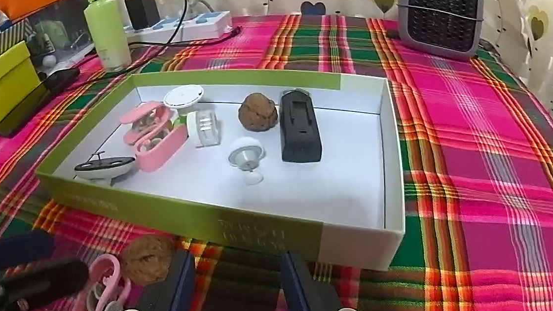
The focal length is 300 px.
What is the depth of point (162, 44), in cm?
40.7
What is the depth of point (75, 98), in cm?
36.1
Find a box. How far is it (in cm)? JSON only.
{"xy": [337, 208], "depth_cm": 17.2}
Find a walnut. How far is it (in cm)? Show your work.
Location: (258, 115)
Edges: (258, 92), (258, 131)
Apparent size = 131 − 92 = 39 px
Physical size ≈ 2.9 cm
Depth = focal length × physical size ÷ apparent size = 300 × 2.9 ÷ 39 = 22.3 cm
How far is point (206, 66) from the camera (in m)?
0.341
